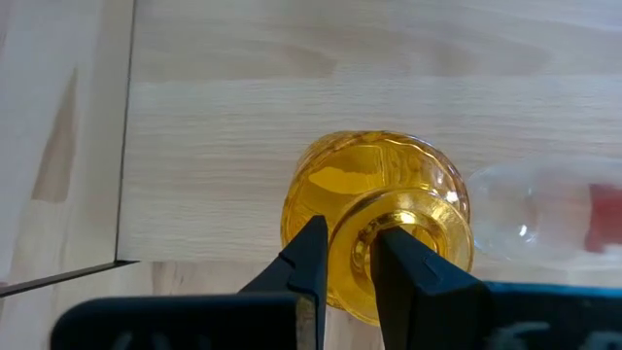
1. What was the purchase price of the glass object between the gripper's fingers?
The photo cannot show its price.
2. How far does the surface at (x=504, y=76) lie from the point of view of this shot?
Looks like 21.2 centimeters.
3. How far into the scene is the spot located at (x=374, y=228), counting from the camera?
The camera is 9.4 centimeters from the spot located at (x=374, y=228).
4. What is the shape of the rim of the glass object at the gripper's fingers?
The rim is round.
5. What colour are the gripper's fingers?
The gripper's fingers are black.
